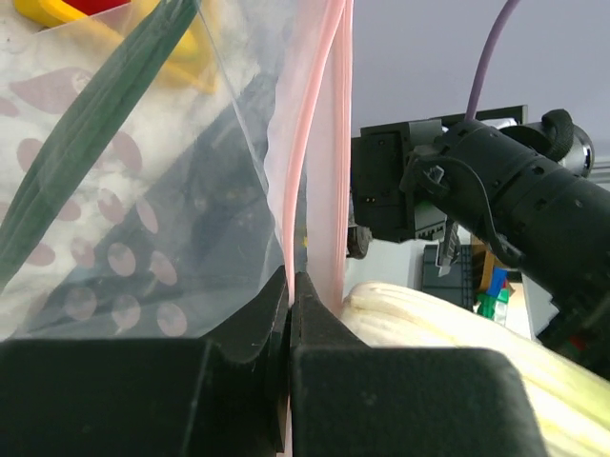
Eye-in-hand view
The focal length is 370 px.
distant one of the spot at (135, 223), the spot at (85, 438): the spot at (135, 223)
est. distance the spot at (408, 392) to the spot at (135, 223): 226 millimeters
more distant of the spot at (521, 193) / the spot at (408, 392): the spot at (521, 193)
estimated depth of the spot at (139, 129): 224 millimeters
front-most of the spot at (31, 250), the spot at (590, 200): the spot at (590, 200)
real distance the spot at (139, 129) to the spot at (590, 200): 243 millimeters
